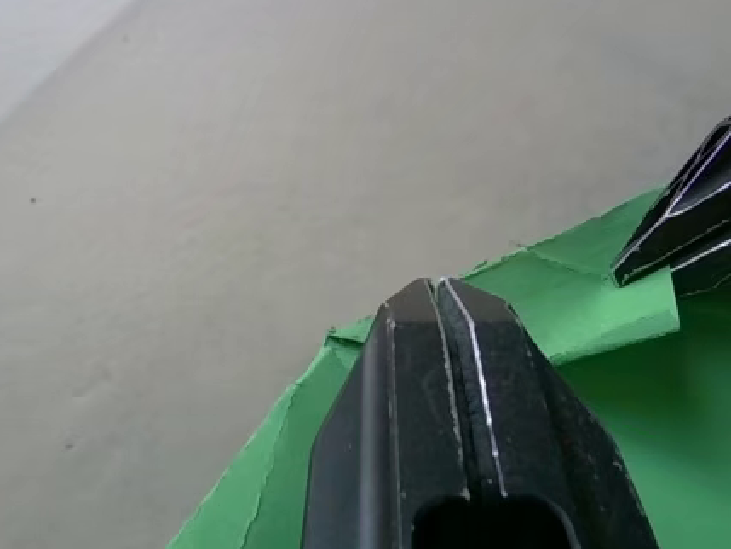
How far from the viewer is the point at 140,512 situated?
121 mm

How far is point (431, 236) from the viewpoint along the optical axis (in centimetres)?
15.6

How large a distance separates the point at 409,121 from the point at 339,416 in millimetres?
122

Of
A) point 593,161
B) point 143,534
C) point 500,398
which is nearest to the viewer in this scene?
point 500,398

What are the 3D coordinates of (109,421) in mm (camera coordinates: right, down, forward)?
(-50, 29, 133)

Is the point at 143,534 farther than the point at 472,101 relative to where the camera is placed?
No

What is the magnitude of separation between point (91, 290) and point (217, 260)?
0.028m

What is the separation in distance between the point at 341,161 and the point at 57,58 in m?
0.094

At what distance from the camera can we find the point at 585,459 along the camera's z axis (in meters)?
0.063

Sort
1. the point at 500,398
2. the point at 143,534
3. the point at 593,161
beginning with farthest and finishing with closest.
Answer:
the point at 593,161 → the point at 143,534 → the point at 500,398

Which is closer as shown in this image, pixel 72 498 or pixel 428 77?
pixel 72 498

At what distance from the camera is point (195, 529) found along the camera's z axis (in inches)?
4.61

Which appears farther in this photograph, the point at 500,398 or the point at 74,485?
the point at 74,485

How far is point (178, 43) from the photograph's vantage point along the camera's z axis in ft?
0.652

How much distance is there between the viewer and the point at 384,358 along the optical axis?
7.1 cm

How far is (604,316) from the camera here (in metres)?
0.129

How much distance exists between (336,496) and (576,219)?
112mm

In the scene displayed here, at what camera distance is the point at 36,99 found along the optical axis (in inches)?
7.40

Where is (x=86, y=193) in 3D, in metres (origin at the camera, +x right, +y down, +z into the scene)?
(-0.070, -0.020, 0.169)

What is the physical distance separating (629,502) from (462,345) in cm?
2.2

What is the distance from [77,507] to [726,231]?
13.4cm

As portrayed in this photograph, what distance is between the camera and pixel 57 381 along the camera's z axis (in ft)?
0.457

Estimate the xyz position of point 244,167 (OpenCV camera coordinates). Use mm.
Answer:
(-31, -27, 172)
